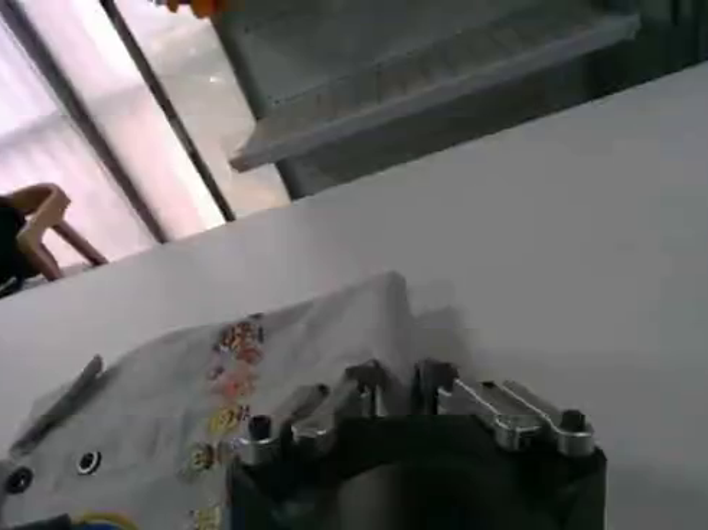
> Which one is farther, camera-wise: the surface at column 81, row 362 or the printed panel located at column 232, row 382?
surface at column 81, row 362
> Between the surface at column 557, row 363 and the surface at column 281, row 274, which is at greater depth?
surface at column 281, row 274
> Is the surface at column 472, row 29 nearer the camera than the surface at column 129, row 415, or is it the reverse?
surface at column 129, row 415
